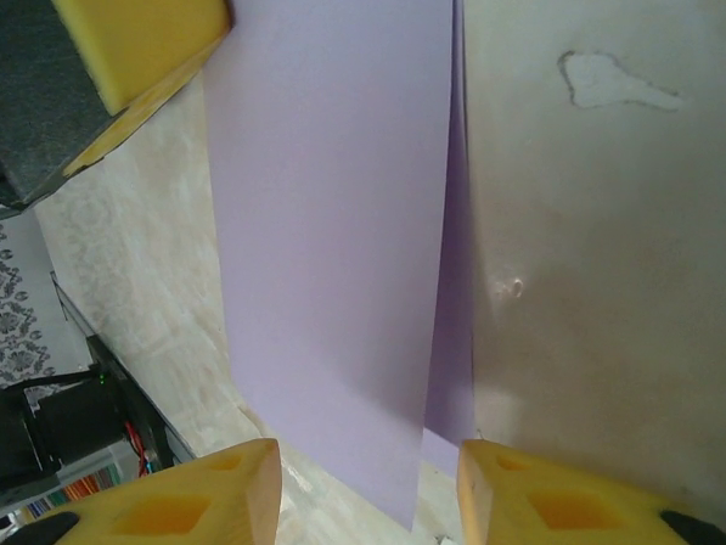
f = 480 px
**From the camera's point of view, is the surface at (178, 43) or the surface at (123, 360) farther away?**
The surface at (123, 360)

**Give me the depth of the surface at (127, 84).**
Around 109 millimetres

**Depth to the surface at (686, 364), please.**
Around 65 millimetres

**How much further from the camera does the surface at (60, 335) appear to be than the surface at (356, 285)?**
Around 561 millimetres

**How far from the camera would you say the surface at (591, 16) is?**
Around 62 millimetres

